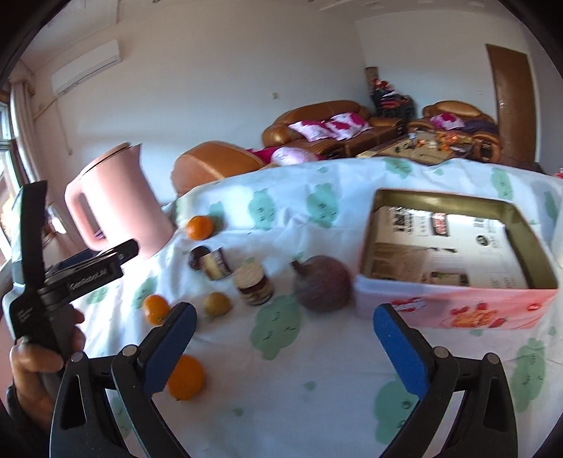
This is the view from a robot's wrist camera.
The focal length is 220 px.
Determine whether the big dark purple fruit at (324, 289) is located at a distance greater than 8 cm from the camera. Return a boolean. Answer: True
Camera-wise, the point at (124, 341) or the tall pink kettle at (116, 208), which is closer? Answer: The point at (124, 341)
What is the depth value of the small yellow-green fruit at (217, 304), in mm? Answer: 198 mm
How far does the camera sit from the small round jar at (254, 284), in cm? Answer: 19.3 cm
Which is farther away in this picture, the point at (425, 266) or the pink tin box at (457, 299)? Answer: The point at (425, 266)
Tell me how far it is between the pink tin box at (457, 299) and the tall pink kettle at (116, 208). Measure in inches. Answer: 18.2 in
